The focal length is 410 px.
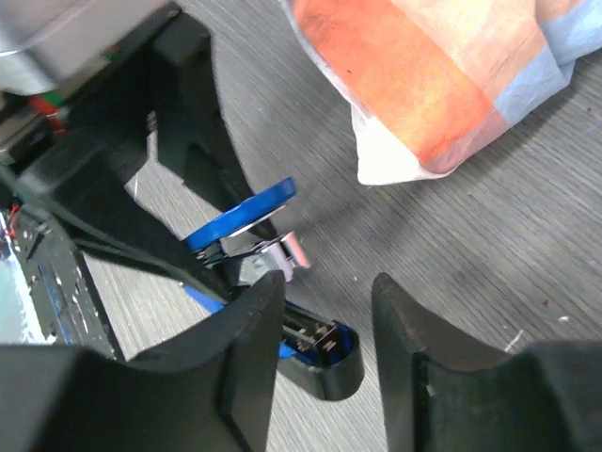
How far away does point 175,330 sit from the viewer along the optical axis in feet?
1.076

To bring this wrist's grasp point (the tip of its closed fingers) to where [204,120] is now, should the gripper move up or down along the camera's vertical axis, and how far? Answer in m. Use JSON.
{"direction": "up", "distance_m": 0.064}

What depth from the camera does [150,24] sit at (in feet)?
0.477

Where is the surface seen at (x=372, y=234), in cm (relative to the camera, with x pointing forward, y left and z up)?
(22.1, -3.9, -0.5)

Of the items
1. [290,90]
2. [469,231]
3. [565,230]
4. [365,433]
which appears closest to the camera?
[565,230]

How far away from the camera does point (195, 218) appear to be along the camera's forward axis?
1.054ft

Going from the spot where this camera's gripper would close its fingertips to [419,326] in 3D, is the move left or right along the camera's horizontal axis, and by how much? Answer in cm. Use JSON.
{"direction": "right", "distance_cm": 1.8}

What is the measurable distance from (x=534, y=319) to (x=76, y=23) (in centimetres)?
18.6

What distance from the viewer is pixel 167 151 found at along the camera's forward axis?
0.666 ft

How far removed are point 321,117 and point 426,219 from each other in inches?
3.71

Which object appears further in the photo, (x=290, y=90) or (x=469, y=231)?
(x=290, y=90)

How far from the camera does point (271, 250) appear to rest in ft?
0.535

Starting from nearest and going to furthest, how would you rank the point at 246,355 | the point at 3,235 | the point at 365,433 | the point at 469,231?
the point at 246,355, the point at 469,231, the point at 365,433, the point at 3,235

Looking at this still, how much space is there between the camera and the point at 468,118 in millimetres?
146

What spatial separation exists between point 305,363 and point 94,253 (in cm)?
11.4

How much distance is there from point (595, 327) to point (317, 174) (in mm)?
161

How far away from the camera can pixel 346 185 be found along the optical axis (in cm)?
23.5

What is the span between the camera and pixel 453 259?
0.628 ft

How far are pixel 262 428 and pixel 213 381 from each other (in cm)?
5.2

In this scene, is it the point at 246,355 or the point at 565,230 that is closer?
the point at 246,355

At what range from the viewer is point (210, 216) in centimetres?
30.9

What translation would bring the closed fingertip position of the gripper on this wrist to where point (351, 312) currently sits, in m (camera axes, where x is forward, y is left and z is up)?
(0.077, -0.019, -0.028)

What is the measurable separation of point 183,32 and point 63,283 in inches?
15.70

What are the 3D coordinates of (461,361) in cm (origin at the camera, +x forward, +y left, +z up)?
(6.7, -2.7, -2.3)

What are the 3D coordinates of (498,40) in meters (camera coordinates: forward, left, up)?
(0.134, -0.068, 0.064)

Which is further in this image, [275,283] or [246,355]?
[275,283]

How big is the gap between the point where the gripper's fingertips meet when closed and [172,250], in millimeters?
71
